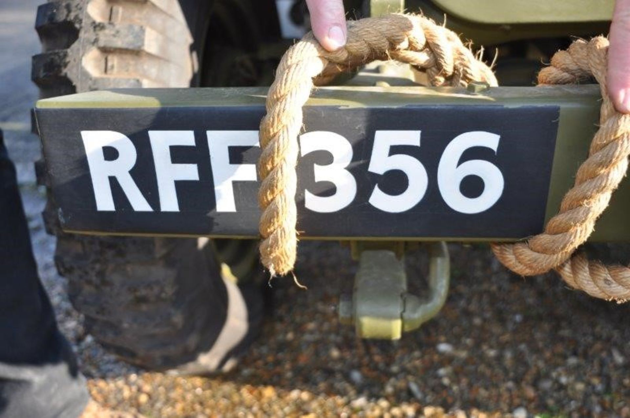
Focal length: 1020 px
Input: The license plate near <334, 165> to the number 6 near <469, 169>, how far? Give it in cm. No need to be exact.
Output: 10
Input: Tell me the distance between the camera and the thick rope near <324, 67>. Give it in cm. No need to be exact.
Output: 79
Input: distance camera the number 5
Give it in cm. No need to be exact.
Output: 78
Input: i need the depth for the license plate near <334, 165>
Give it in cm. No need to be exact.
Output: 78
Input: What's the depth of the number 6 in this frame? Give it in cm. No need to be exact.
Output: 78
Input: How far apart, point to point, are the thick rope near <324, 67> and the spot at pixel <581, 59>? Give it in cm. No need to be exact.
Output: 20
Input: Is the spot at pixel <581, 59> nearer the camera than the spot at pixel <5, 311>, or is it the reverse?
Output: spot at pixel <581, 59>
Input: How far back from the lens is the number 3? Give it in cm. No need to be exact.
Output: 78
